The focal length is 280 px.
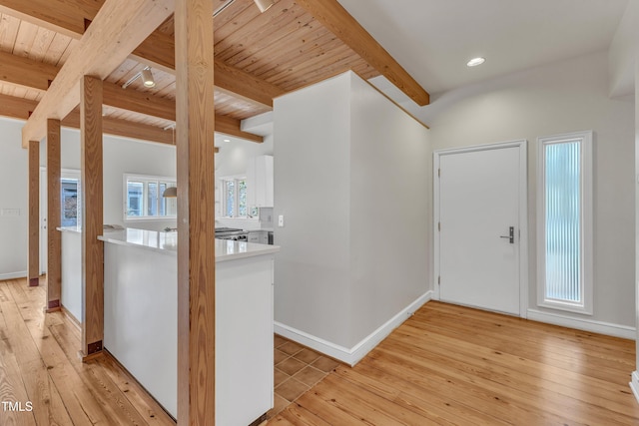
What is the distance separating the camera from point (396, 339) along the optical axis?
9.09ft

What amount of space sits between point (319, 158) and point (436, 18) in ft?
5.05

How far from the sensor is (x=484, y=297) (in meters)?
3.56

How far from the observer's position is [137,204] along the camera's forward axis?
6477 mm

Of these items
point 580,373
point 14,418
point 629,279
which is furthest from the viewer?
point 629,279

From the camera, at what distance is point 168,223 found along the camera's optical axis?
6.93 metres

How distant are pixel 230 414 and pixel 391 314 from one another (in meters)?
1.90

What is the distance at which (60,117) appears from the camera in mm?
3424

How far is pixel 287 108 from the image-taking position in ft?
9.20

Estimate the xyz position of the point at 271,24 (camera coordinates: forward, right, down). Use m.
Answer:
(2.43, -0.42, -1.62)

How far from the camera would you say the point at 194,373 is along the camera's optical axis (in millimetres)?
1304

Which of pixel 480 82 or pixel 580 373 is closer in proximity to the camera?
pixel 580 373

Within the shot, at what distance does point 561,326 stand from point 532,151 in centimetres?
196

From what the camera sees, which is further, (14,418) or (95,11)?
(95,11)

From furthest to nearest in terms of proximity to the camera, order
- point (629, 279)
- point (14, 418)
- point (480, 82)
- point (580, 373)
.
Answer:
point (480, 82), point (629, 279), point (580, 373), point (14, 418)

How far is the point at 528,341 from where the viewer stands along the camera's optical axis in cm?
272

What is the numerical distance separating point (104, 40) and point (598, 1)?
12.3 ft

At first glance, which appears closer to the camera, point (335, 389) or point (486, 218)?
point (335, 389)

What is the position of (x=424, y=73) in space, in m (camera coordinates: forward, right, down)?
(3.37, 1.25, -1.66)

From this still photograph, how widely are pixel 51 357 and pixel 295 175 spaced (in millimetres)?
2625

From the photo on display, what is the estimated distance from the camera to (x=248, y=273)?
64.5 inches

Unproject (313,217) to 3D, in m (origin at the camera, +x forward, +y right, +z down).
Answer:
(2.60, -0.06, 0.05)

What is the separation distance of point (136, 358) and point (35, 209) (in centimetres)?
421
